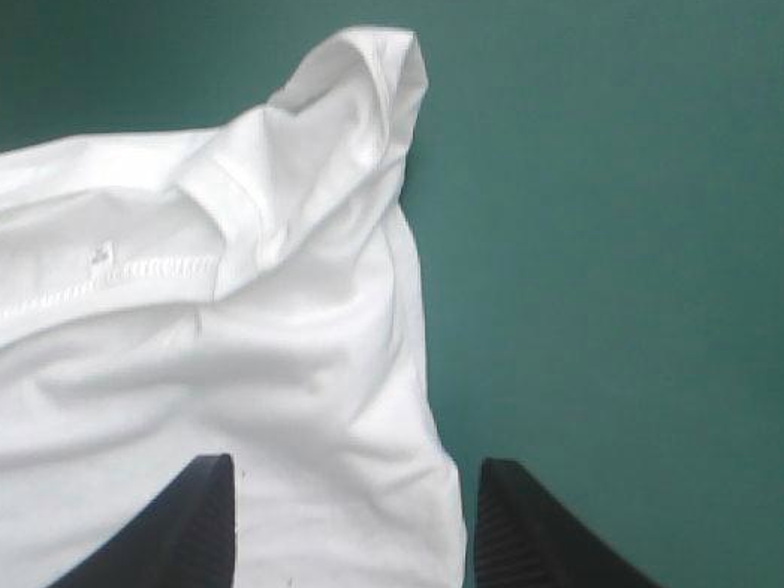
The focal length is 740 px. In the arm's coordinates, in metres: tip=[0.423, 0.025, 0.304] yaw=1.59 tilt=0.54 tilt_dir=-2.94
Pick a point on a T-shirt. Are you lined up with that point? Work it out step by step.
T-shirt: pixel (169, 352)
Going straight down, the gripper lands at: (394, 466)
Offset right in the picture ≈ -0.100 m
Offset up in the picture ≈ 0.047 m
Picture right, in the arm's axes = (cos(yaw), sin(yaw)) = (cos(1.59), sin(1.59)) = (-0.019, 1.000)
Picture up, in the arm's axes = (-sin(yaw), cos(yaw)) = (-1.000, -0.019)
Move = offset right × picture right + offset up × picture up = -0.100 × (-0.019, 1.000) + 0.047 × (-1.000, -0.019) = (-0.045, -0.101) m
New position = tip + move = (0.423, 0.025) + (-0.045, -0.101) = (0.378, -0.076) m
Distance to move = √((-0.045)² + (-0.101)²) = 0.111 m
Lined up (within 0.02 m)? 0.111 ≥ 0.02, so no
